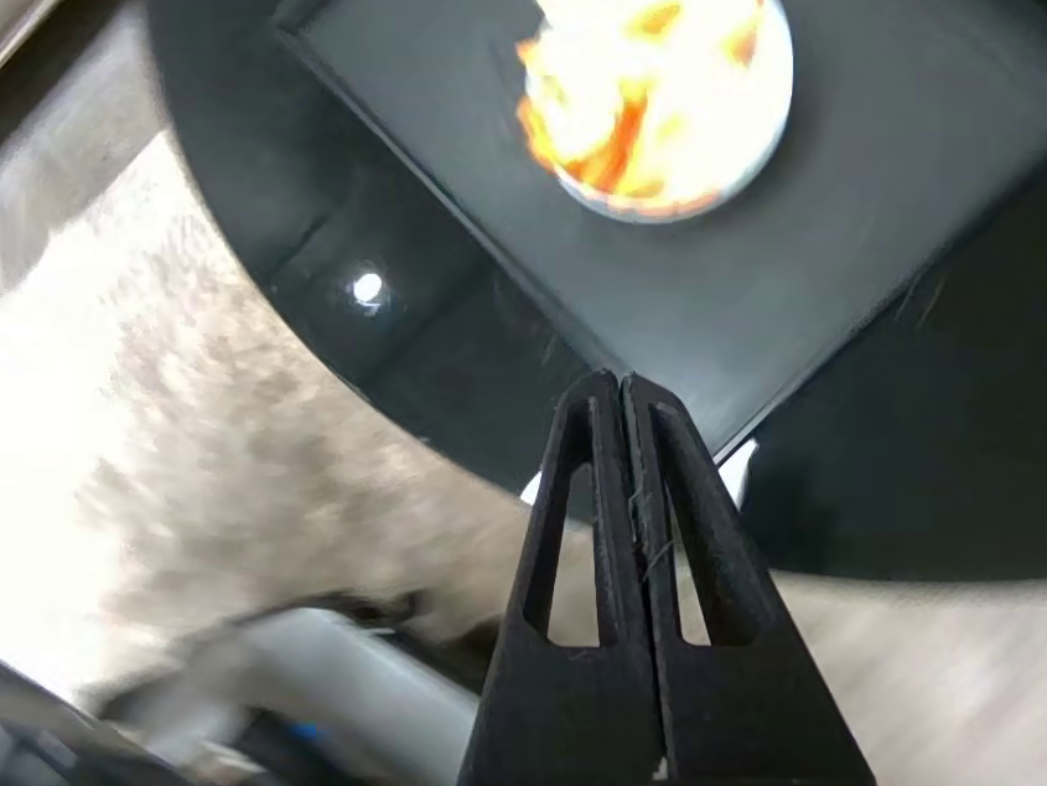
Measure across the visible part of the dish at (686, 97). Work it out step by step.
True size ≈ 12.1 cm
Edge pixels: (524, 97), (788, 97)
Size in pixels = 788 − 524 = 264 px
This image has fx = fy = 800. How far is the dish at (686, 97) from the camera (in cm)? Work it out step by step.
Distance from the camera = focal length × true size ÷ size in pixels = 800 × 12.1 ÷ 264 = 36.7 cm
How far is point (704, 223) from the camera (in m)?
0.399
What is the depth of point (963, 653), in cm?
73.7
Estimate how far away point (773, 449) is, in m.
0.386
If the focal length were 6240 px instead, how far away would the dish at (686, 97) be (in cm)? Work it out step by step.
Distance from the camera = focal length × true size ÷ size in pixels = 6240 × 12.1 ÷ 264 = 286.0 cm
